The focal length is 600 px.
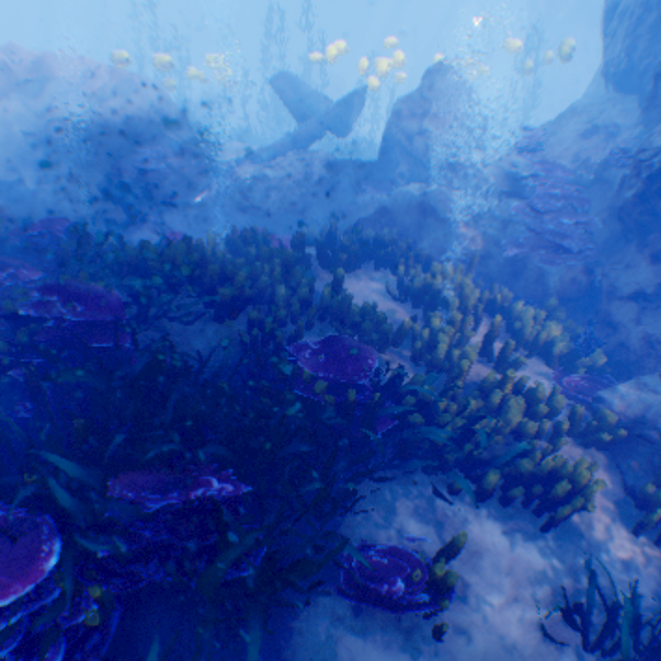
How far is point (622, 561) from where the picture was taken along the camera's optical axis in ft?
21.4

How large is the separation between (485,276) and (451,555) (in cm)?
724

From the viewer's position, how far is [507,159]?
14.2 meters

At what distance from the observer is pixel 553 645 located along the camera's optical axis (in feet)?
17.7

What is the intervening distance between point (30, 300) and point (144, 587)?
3.15 m

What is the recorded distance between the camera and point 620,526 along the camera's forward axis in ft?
22.6

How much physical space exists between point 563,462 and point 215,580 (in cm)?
423

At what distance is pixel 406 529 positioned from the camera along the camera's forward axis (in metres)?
5.96

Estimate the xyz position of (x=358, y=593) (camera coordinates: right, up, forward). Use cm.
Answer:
(26, -241, 524)

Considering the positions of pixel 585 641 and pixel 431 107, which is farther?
pixel 431 107

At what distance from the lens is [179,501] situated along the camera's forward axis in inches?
179

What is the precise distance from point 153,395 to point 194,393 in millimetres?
398

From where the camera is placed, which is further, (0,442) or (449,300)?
(449,300)

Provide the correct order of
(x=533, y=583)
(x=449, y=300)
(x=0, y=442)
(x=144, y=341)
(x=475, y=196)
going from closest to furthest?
(x=0, y=442), (x=533, y=583), (x=144, y=341), (x=449, y=300), (x=475, y=196)

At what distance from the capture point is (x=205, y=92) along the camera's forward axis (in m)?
81.1

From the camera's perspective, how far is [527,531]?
6.49m

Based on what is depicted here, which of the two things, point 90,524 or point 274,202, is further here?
point 274,202

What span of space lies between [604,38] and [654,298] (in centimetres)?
1004

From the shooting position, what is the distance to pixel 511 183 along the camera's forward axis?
45.7 feet

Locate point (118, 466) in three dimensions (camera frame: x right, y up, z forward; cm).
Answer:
(-184, -120, 512)

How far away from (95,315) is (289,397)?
7.04ft

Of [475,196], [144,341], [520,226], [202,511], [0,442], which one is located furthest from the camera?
[475,196]

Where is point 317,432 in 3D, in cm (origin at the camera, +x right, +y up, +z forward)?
(-13, -107, 605)
